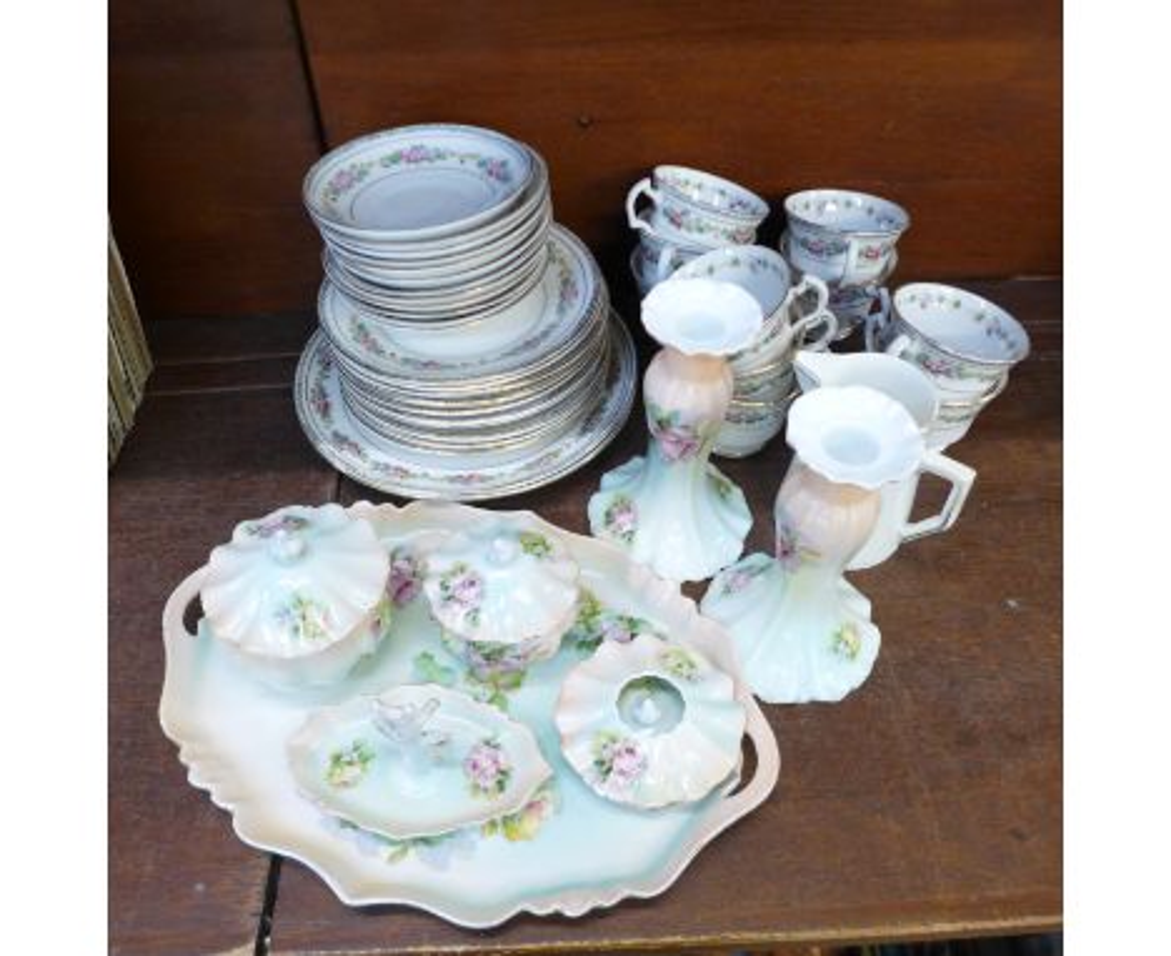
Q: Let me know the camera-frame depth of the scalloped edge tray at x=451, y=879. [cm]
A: 66.3
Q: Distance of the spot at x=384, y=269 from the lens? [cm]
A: 73.4
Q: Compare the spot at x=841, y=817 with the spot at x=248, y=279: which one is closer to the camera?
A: spot at x=841, y=817
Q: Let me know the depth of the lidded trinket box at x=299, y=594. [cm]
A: 68.5
